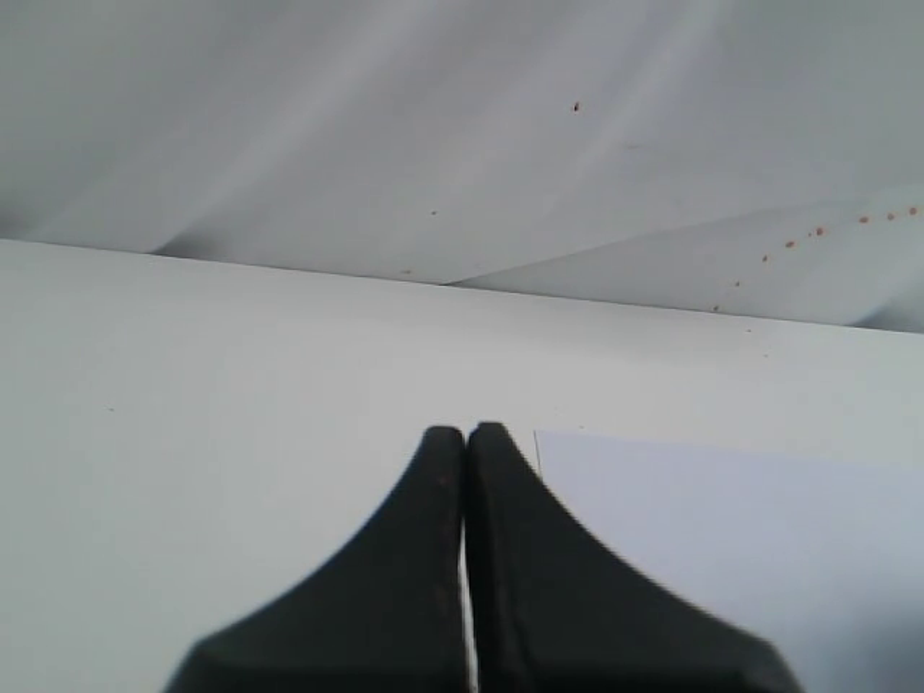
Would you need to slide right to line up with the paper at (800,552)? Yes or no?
Yes.
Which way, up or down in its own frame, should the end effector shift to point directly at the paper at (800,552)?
Move down.
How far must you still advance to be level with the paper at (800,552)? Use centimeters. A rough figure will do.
25 cm along the approach axis.
